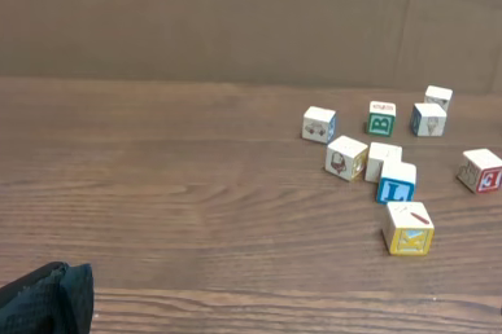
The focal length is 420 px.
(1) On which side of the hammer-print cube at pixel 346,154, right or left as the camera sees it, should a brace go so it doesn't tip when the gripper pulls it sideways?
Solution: Left
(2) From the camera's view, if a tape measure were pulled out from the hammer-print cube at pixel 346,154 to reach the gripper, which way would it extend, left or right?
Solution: Left
